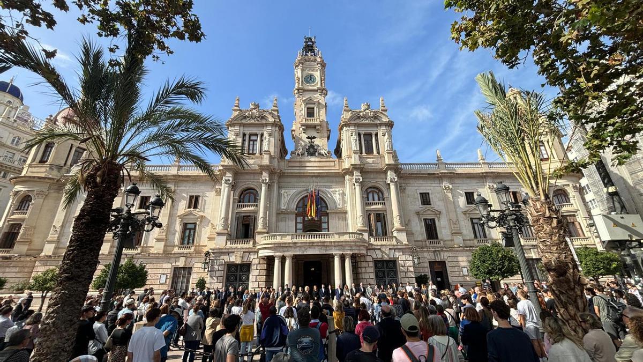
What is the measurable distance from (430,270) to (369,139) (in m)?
14.5

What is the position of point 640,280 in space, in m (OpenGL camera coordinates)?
(12.29, -3.85, -10.25)

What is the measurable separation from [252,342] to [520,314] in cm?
758

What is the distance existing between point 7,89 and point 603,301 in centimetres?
7404

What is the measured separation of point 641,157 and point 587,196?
10877mm

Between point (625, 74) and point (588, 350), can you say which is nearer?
point (588, 350)

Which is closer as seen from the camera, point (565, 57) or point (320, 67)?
point (565, 57)

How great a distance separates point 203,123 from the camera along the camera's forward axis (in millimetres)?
8859

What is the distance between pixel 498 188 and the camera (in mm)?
9320

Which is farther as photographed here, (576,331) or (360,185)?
(360,185)

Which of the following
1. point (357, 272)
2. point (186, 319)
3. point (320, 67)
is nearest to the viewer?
point (186, 319)

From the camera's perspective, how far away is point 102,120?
7305mm

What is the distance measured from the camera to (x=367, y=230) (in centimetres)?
2388

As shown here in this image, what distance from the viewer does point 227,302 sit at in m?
12.2

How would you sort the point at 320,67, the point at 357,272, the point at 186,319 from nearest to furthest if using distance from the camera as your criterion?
the point at 186,319
the point at 357,272
the point at 320,67

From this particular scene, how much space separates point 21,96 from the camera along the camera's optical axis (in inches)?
2020

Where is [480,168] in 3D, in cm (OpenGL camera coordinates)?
(1726, 140, -2886)

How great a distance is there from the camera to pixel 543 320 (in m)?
4.17

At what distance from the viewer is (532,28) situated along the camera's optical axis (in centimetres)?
608

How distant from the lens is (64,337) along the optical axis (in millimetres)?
5145

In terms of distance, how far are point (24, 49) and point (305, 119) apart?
28.8 meters

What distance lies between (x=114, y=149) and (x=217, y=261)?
1707 centimetres

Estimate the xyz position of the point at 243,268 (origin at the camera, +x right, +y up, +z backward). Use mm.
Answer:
(-6628, -7425, -22578)
